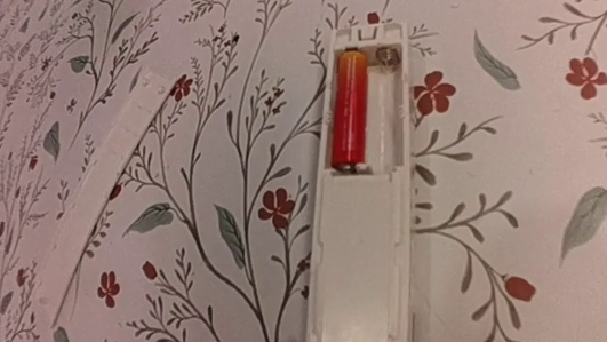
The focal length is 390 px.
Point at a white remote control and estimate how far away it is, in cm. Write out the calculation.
Position in the image: (354, 289)
Endpoints: (313, 241), (409, 242)
Apparent size = √((409 - 313)² + (242 - 241)²) = 96 px
Actual size ≈ 2.8 cm
Distance = focal length · actual size / apparent size = 390 · 2.8 / 96 = 11.4 cm
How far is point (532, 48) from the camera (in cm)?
14.2
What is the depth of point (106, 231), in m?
0.163
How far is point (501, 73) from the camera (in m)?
0.141
